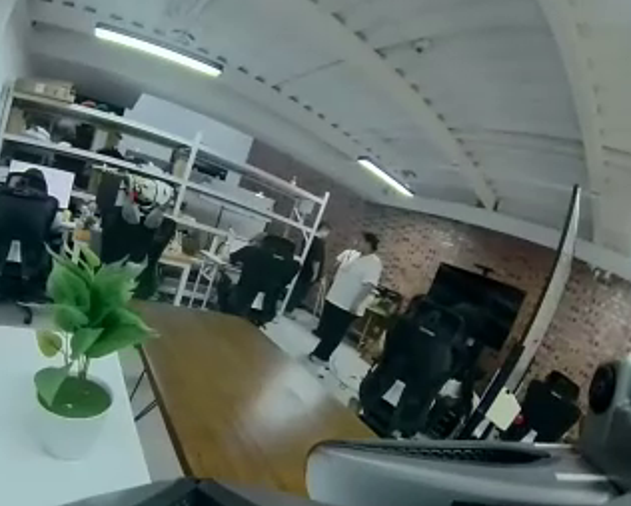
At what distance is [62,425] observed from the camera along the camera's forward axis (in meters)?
0.22

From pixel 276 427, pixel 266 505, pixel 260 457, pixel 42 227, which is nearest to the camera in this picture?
pixel 266 505

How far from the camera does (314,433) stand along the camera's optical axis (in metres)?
0.65

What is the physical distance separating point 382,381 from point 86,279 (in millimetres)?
1901

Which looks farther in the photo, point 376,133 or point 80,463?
point 376,133

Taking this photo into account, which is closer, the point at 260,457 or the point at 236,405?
the point at 260,457

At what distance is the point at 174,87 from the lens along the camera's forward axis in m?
3.05

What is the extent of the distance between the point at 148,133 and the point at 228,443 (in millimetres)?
3057

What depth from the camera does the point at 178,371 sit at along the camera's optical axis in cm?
63.5

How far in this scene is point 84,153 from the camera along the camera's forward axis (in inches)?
88.46

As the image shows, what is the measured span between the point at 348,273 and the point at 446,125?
6.153 feet

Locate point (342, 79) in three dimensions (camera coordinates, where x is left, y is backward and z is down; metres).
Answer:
(-0.347, -3.108, -1.725)

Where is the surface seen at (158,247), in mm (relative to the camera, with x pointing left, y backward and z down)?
(1008, -1836, -79)

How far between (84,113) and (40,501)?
121.58 inches

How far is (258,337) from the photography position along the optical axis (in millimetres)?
1150

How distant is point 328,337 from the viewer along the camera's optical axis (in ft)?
11.15

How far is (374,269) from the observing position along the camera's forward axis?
11.437ft

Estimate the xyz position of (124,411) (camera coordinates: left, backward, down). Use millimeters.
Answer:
(305, -382, 257)

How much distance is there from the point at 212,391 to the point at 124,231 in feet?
4.76

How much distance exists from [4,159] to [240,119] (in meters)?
2.66

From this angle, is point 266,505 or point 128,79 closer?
point 266,505

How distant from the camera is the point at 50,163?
2224 mm

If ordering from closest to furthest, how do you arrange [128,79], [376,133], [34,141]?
[34,141] → [128,79] → [376,133]
